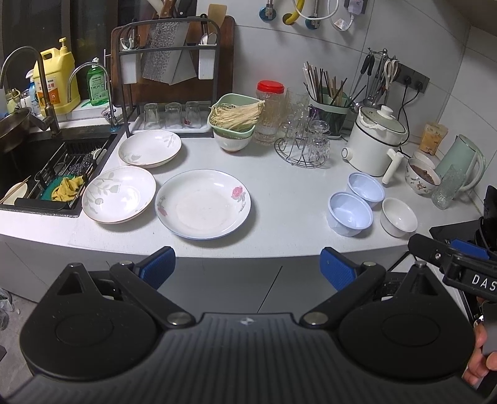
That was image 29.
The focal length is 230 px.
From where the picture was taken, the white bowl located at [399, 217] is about 21.7 inches away.
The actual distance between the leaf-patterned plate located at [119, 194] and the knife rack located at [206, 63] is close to 16.5 inches.
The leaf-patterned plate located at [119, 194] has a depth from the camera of 19.8 inches.
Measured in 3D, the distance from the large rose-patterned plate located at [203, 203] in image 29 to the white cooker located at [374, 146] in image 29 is 20.6 inches.
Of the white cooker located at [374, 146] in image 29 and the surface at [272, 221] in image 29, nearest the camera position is the surface at [272, 221] in image 29.
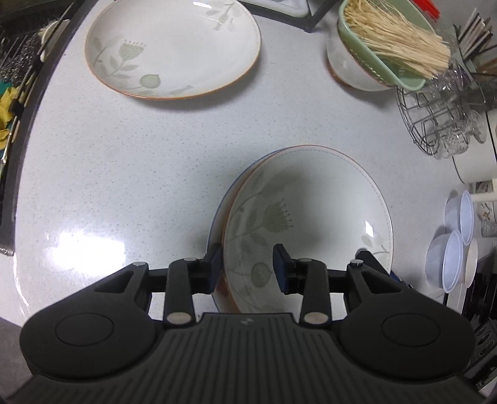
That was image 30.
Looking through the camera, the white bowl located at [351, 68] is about 9.0 inches away.
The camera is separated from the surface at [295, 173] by 8.0 inches.
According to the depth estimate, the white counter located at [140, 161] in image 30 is 7.6 inches from the camera.
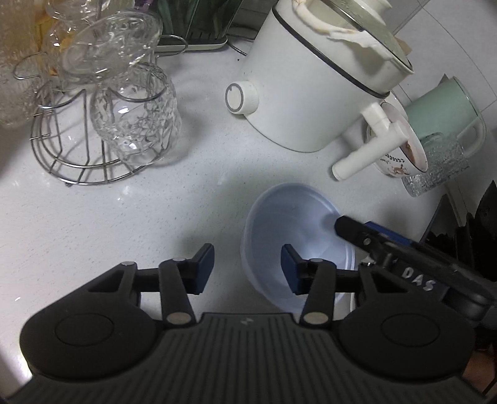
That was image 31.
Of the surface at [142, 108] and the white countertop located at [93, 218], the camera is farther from the white countertop located at [93, 218].
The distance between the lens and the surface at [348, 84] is 7.3 inches.
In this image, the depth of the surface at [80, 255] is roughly 6.0 inches.
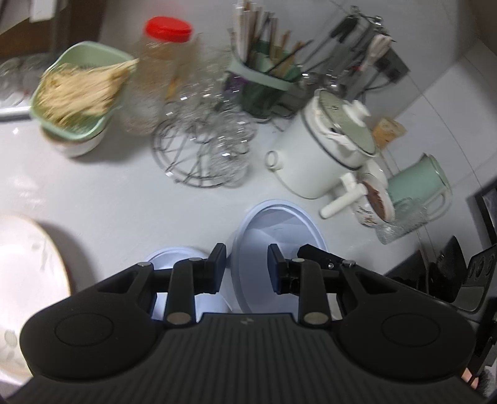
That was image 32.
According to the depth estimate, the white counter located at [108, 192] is 11.9 inches from the camera.
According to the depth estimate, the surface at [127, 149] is 13.8 inches from the camera.
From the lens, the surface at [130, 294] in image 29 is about 2.7 inches away.
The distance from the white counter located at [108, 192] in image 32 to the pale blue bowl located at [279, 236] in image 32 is 10.0 inches.
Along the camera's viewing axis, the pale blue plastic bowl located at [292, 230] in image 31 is 8.5 inches out.
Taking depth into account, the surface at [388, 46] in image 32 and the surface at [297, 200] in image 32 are 17.1 inches apart.
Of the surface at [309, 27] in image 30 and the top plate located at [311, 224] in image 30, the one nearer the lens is the top plate located at [311, 224] in image 30.
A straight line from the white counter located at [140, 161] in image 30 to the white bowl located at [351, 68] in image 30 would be 10.0 inches long.
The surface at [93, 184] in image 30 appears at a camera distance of 7.0 inches.
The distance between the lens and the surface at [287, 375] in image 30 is 1.5 inches.
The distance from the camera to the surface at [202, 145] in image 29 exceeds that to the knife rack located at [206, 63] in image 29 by 4.9 inches.
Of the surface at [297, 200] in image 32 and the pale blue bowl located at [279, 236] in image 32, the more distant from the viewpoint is the surface at [297, 200] in image 32.
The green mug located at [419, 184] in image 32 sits 22.8 inches from the camera.
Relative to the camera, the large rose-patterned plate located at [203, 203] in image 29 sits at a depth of 20.3 inches.
